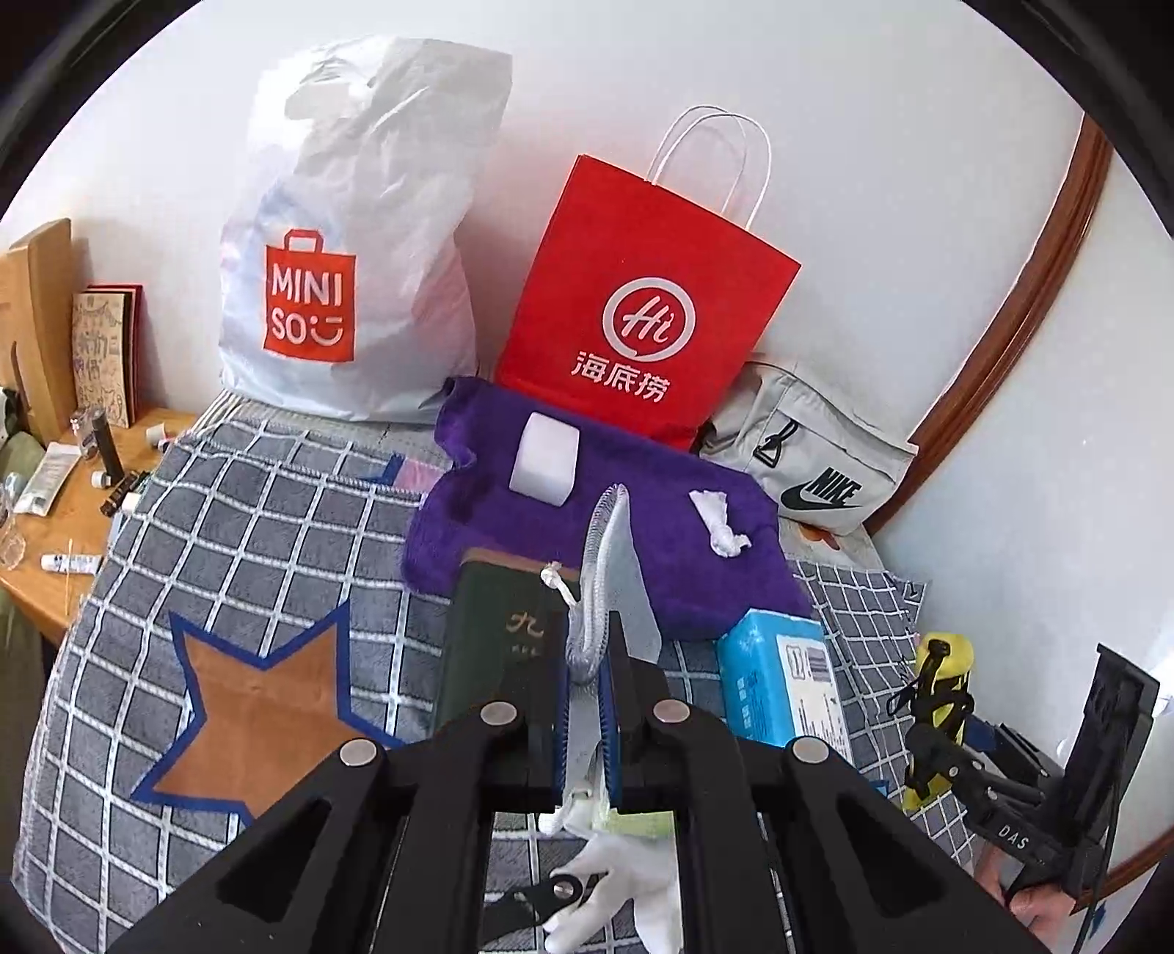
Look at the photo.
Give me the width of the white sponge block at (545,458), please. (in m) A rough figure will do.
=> 0.05 metres.
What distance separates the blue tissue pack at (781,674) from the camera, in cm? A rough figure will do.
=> 29 centimetres.
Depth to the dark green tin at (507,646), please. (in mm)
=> 227 millimetres.
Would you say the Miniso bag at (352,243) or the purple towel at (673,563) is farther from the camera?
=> The purple towel.
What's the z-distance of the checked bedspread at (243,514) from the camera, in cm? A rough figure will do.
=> 27 centimetres.
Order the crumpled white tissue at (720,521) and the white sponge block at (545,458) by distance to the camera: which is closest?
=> The white sponge block.
